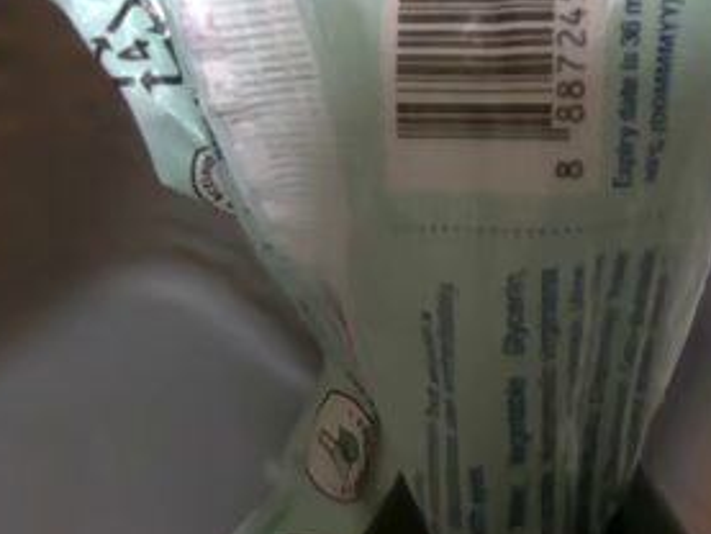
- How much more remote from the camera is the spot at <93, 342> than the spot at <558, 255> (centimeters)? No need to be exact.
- about 42 cm
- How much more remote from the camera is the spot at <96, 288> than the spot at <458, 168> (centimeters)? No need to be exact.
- about 43 cm
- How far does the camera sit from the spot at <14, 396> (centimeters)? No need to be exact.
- about 47 cm
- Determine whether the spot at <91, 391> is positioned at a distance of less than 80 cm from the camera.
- yes
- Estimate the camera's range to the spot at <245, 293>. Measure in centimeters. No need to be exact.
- about 53 cm
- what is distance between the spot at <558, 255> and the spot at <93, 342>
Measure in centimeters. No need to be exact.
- about 45 cm
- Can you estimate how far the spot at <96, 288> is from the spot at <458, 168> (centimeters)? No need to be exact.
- about 46 cm
